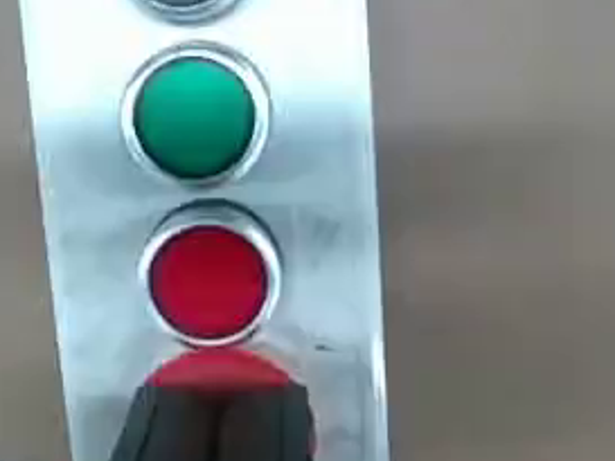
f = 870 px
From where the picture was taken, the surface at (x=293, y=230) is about eighteen centimetres away.
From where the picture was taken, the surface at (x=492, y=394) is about twenty-seven centimetres away.
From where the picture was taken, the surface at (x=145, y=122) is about seventeen centimetres away.
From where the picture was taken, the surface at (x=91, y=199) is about eighteen centimetres away.
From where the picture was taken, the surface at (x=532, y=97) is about twenty-five centimetres away.
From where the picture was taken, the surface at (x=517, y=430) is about twenty-seven centimetres away.
